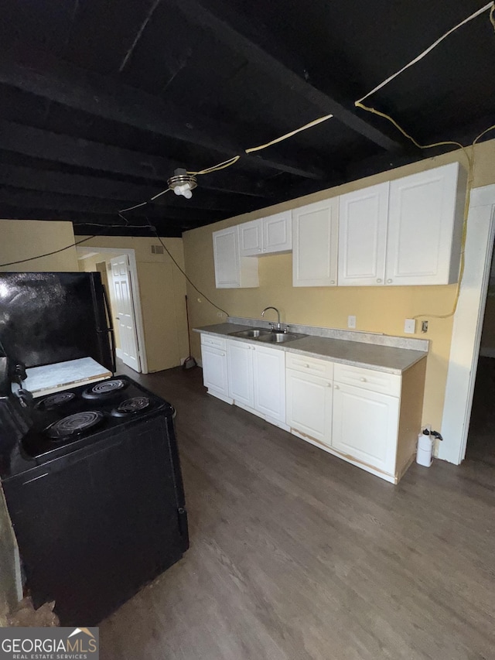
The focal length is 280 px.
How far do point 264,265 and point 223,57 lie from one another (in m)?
2.36

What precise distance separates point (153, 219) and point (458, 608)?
4603 mm

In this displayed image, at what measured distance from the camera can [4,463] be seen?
1.05 m

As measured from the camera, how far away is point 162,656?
1197 mm

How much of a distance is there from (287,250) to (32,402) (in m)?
2.41

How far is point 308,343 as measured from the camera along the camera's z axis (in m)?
2.72

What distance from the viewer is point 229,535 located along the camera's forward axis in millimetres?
1760

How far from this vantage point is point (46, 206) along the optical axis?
9.00ft

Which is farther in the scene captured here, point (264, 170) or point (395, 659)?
point (264, 170)

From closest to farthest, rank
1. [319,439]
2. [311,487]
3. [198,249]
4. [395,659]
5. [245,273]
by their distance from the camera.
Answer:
[395,659], [311,487], [319,439], [245,273], [198,249]

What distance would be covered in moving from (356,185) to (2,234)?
358 cm

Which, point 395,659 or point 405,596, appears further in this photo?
point 405,596

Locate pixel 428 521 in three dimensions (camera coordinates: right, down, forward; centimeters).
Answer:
(116, 123, 180)

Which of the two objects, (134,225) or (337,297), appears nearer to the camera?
(337,297)

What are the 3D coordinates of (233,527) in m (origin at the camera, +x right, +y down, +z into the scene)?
(-0.09, 1.28, 1.82)

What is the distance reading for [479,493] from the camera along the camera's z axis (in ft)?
6.61

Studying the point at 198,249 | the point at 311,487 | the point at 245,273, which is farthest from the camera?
the point at 198,249

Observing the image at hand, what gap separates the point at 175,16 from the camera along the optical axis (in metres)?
1.03

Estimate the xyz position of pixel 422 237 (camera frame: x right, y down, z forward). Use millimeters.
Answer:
(1224, -643, 1962)

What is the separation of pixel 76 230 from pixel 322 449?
416 centimetres

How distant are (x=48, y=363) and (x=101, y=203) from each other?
1.79 meters

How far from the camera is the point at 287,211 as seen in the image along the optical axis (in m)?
2.76

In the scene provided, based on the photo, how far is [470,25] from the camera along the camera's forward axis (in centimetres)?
114
